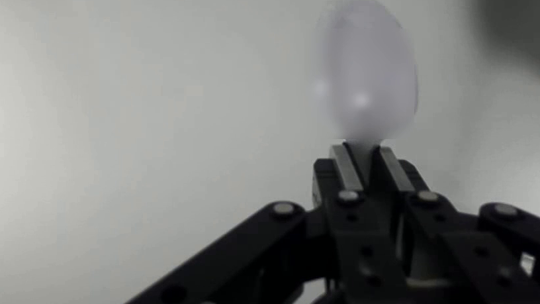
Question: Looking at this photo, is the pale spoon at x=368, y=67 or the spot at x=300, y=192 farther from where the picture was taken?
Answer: I think the spot at x=300, y=192.

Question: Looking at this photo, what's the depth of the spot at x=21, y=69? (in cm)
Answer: Estimated at 27.1 cm.

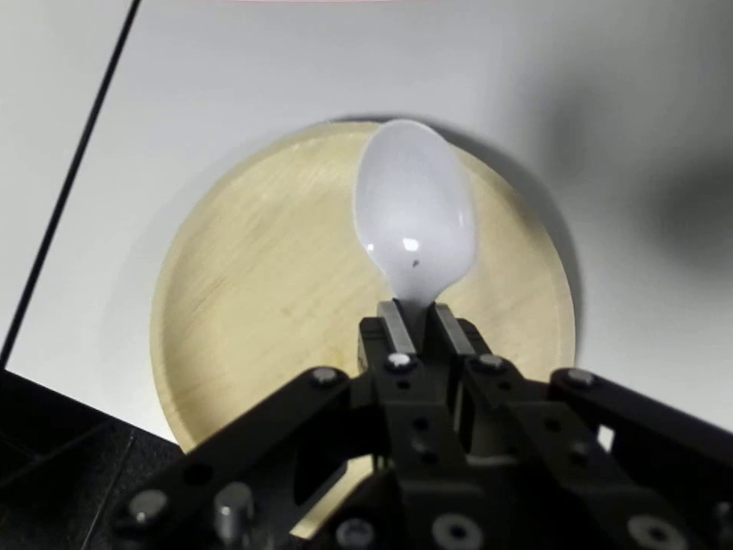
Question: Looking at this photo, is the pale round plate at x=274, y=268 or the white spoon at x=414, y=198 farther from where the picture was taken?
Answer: I think the pale round plate.

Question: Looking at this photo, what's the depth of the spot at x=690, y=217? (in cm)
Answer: Estimated at 32.8 cm.

